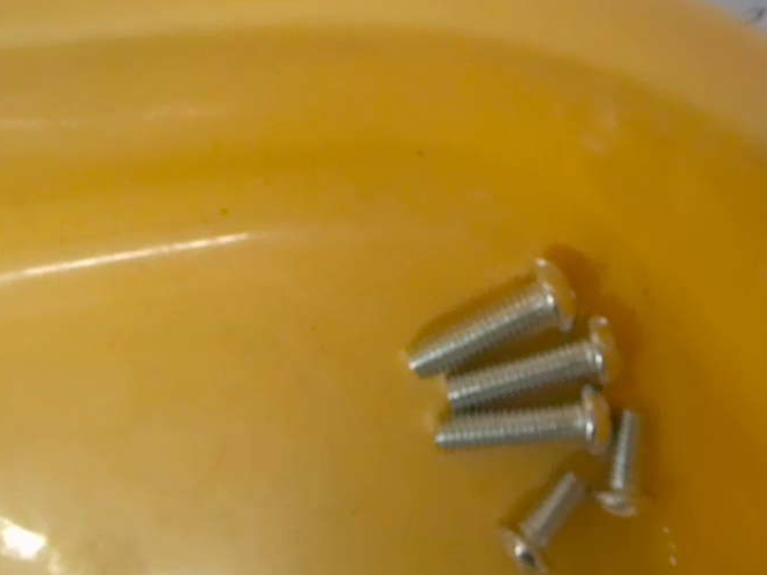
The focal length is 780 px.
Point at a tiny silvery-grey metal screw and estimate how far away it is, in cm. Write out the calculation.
Position in the image: (537, 303)
Edges: (437, 374), (568, 283)
Span in pixels = √((568 - 437)² + (374 - 283)²) = 160 px
Actual span ≈ 2.2 cm
Depth = focal length × actual span / span in pixels = 780 × 2.2 / 160 = 10.7 cm
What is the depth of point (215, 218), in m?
0.105
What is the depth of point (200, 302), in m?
0.106
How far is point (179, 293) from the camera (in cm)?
10.5
